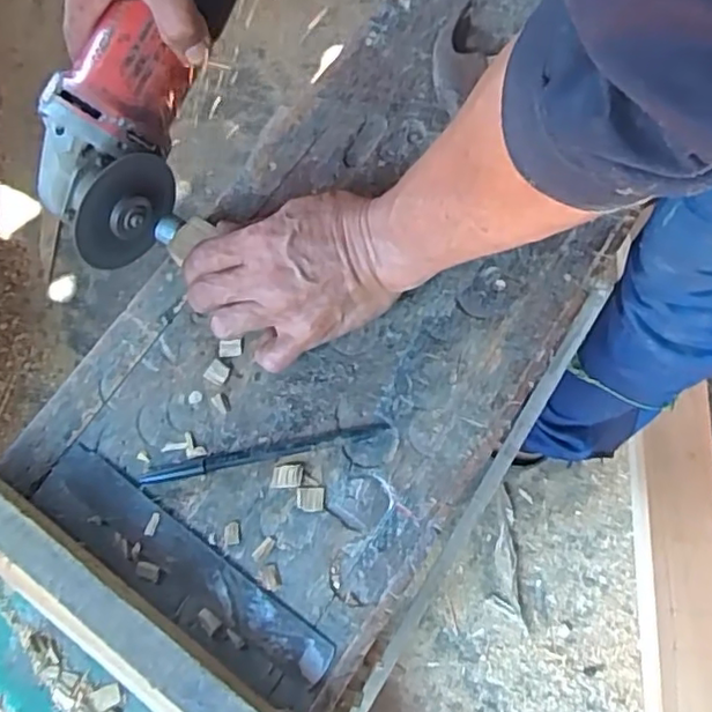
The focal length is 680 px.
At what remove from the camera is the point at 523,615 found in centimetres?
82.4

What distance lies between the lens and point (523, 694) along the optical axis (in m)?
0.806

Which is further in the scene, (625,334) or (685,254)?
(625,334)

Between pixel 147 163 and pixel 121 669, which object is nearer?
pixel 121 669

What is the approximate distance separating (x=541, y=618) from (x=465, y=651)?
101 mm

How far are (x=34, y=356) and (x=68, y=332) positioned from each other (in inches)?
2.34

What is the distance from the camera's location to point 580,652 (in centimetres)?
81.4

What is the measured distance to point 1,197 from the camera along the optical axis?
105.3cm

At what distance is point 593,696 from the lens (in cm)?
80.0

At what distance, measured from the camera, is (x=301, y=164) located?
494 mm

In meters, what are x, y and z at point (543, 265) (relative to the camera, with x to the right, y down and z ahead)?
(0.127, -0.061, 0.458)

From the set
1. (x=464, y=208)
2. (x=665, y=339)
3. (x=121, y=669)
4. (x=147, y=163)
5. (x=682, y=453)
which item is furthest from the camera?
(x=682, y=453)

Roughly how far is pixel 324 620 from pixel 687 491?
56.9cm

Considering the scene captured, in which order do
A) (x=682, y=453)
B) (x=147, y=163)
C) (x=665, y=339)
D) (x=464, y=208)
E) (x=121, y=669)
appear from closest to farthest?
(x=464, y=208) < (x=121, y=669) < (x=147, y=163) < (x=665, y=339) < (x=682, y=453)

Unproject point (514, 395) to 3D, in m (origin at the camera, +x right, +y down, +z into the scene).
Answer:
(0.101, 0.025, 0.431)

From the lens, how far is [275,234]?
400 mm

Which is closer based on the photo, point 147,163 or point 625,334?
point 147,163

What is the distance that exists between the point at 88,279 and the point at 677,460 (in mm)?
832

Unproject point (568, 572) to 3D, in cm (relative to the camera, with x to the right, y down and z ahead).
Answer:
(26.4, 27.0, 84.4)

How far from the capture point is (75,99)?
0.405 m

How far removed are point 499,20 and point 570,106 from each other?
1.242ft

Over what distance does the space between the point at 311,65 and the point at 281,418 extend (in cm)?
84.7

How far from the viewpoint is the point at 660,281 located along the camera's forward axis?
46.1 centimetres
